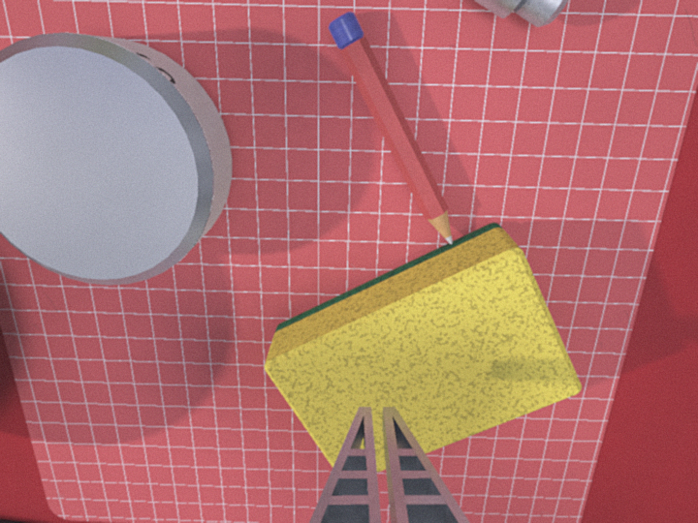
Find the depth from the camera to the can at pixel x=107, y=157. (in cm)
16.2
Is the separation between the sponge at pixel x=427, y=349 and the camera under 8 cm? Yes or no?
No
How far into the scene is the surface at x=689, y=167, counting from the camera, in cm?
19.4
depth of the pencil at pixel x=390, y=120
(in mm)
181
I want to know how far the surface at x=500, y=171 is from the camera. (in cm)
19.6
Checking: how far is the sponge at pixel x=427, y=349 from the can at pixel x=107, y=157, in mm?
130
